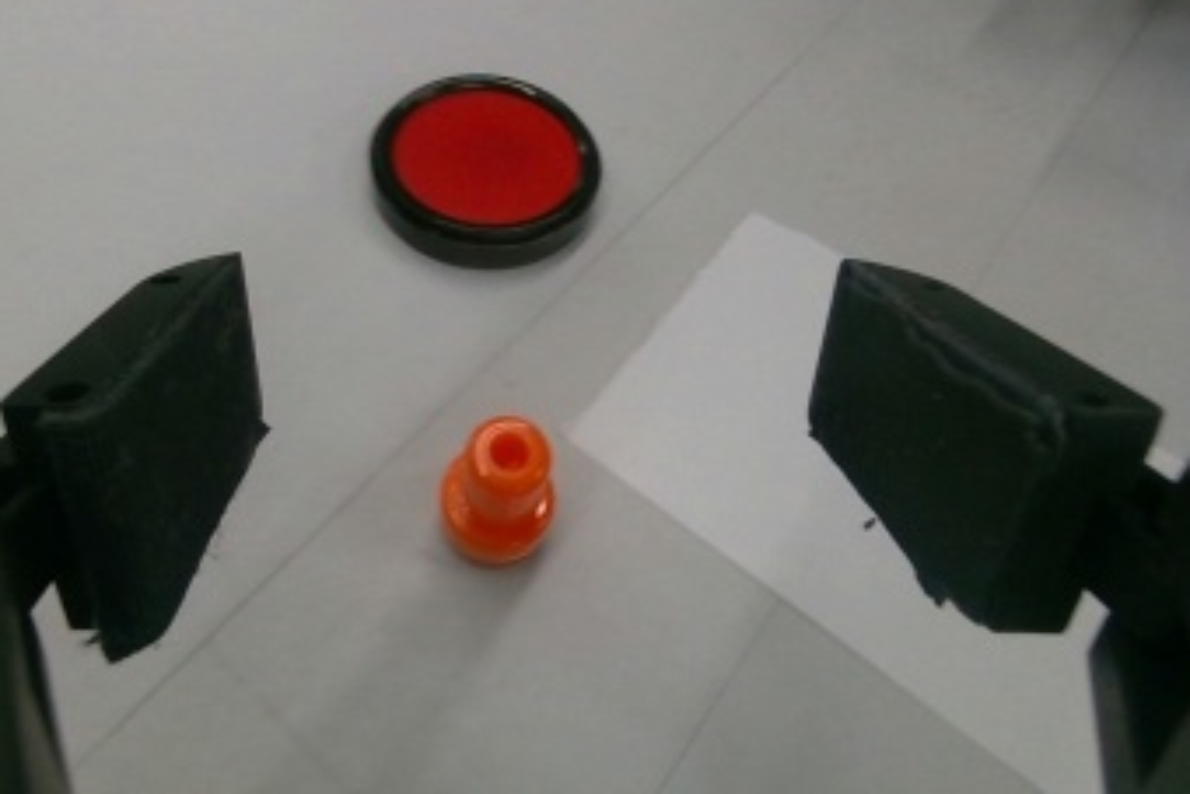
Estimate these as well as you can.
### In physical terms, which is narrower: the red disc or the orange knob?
the orange knob

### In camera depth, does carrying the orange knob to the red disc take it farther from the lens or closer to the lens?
farther

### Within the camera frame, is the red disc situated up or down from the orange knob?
up

